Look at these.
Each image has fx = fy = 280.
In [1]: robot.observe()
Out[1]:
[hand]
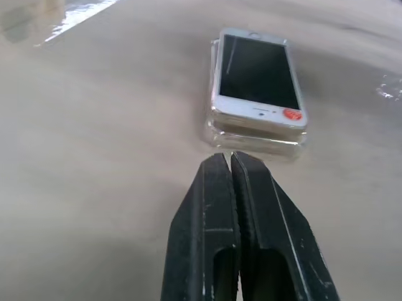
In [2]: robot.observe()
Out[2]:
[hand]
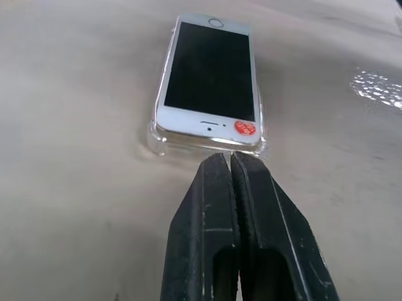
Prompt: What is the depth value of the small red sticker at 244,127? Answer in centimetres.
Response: 13.9 cm.

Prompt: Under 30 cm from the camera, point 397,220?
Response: Yes.

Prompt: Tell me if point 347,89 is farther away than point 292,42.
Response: No.

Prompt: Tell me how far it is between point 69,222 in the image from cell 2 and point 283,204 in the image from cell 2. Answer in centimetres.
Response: 7.4 cm.

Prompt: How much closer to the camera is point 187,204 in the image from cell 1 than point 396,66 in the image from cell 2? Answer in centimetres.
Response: 17.8 cm.

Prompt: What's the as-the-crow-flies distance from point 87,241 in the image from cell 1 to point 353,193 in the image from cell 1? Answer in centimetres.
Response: 12.5 cm.

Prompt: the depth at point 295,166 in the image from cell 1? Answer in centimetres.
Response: 15.0 cm.

